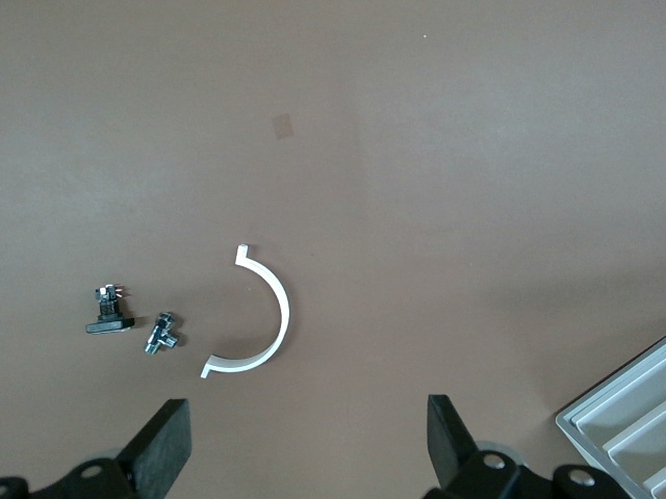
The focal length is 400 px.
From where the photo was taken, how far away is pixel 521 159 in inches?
20.90

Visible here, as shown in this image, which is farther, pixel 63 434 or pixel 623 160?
pixel 63 434

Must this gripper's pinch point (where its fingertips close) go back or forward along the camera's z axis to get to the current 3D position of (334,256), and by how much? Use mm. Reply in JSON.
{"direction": "forward", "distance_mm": 387}

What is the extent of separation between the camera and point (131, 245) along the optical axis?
0.55 meters

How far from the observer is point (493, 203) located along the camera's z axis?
21.22 inches

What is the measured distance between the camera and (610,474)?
0.46 metres

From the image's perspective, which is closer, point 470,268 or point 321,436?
point 470,268

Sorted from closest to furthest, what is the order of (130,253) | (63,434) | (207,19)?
1. (207,19)
2. (130,253)
3. (63,434)

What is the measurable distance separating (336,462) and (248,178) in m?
0.43

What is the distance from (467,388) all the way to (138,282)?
0.49m

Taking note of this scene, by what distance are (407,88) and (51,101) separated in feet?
1.53

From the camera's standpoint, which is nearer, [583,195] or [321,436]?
[583,195]

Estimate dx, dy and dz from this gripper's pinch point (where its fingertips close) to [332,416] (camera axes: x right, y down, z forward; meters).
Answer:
(0.005, 0.174, 0.420)

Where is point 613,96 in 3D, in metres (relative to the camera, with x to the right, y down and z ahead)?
(0.360, -0.205, 0.518)

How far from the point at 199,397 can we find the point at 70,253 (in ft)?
0.89

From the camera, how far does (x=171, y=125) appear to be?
529 millimetres

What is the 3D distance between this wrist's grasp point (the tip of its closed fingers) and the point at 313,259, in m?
0.39

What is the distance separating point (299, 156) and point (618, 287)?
47.4 cm

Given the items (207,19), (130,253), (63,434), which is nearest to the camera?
(207,19)

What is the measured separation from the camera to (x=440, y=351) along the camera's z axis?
0.57 m

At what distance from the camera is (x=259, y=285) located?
558 millimetres

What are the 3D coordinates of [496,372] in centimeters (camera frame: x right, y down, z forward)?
(22.9, 16.9, 57.3)

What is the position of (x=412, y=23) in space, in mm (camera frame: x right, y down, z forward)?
(97, -293, 508)

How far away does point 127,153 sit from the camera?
53.5 cm

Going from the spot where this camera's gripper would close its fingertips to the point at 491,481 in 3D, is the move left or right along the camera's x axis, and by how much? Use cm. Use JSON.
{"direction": "right", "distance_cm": 4.8}

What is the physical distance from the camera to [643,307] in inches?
21.93

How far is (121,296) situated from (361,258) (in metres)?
0.34
